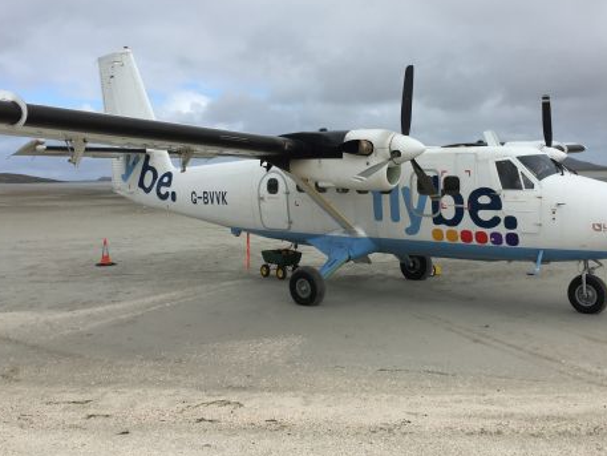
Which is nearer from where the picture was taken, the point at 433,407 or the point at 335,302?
the point at 433,407

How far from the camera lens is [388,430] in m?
4.79

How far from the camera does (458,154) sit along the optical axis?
9.35 meters

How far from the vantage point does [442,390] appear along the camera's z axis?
5.70 meters

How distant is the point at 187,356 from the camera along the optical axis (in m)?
7.23

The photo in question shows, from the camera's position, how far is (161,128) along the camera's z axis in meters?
8.18

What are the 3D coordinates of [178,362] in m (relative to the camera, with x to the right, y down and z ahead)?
(-1.51, 1.62, 7.04)

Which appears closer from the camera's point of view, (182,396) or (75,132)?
(182,396)

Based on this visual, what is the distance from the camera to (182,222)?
2707cm

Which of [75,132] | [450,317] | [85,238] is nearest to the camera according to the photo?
[75,132]

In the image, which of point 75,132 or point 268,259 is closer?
point 75,132

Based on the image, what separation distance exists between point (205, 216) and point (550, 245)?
7855 mm

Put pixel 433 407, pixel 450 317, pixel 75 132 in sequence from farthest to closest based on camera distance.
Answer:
pixel 450 317
pixel 75 132
pixel 433 407

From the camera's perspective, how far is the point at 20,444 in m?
4.86

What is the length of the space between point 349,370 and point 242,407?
1.45 meters

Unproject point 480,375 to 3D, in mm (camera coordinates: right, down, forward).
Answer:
(1944, 1616, 6097)

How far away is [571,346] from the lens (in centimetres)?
695

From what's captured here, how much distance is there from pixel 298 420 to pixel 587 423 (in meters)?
2.52

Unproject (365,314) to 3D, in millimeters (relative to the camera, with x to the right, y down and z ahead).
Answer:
(1016, 1386, 9038)

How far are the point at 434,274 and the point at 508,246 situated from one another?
3.45 metres

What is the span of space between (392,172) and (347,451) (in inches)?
225

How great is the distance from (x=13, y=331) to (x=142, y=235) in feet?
41.7

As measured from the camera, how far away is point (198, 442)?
4.74 meters
